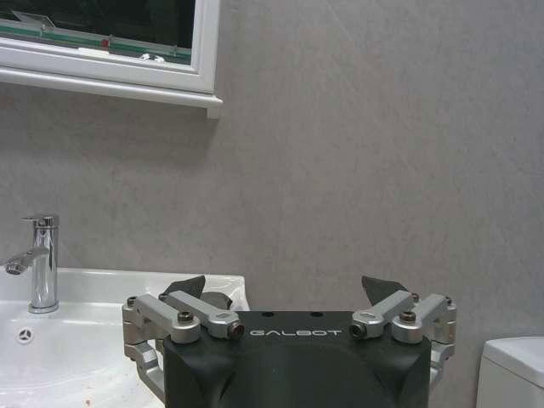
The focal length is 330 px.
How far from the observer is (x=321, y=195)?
809 millimetres

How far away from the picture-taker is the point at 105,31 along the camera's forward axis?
641mm

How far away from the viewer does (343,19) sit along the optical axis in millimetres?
804

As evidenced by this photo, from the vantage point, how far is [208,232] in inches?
29.99

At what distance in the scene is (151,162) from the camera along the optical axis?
2.404ft

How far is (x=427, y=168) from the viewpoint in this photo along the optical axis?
2.823ft

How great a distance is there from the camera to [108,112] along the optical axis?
28.05 inches

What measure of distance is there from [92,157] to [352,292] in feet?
2.254

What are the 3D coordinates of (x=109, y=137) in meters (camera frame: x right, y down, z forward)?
(-0.344, -0.150, 0.715)

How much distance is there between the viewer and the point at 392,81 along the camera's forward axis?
0.833 metres

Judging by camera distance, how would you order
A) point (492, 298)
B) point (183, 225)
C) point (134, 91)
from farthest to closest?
1. point (492, 298)
2. point (183, 225)
3. point (134, 91)

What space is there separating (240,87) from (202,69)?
0.141 metres

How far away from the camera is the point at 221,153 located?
2.495 feet

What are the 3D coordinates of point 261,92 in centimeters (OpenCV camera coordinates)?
(-1.4, -26.7, 77.3)

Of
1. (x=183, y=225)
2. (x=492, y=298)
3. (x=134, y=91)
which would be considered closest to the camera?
(x=134, y=91)

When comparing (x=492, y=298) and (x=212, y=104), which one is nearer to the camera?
(x=212, y=104)

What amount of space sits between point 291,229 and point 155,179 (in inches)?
13.22

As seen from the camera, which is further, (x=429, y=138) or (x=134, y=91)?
(x=429, y=138)

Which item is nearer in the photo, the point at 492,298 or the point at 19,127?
the point at 19,127

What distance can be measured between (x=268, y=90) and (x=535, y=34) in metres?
0.781

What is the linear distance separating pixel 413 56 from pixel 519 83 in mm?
332

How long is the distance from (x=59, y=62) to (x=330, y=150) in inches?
23.05

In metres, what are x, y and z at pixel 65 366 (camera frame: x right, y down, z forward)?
(-0.359, 0.286, 0.581)
